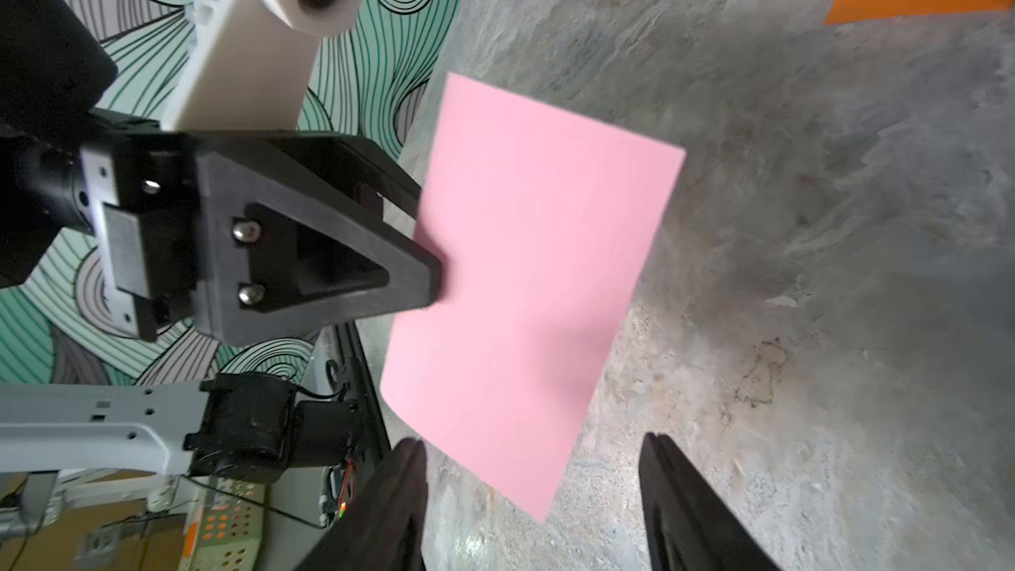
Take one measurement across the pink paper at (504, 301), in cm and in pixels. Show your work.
Physical span: about 12.3 cm
Edge pixels: (453, 458), (567, 112)
Span in pixels = sqrt((567 - 453)^2 + (458 - 112)^2) = 364 px
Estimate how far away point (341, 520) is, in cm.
7.4
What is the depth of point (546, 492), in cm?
13.4
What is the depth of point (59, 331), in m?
0.555
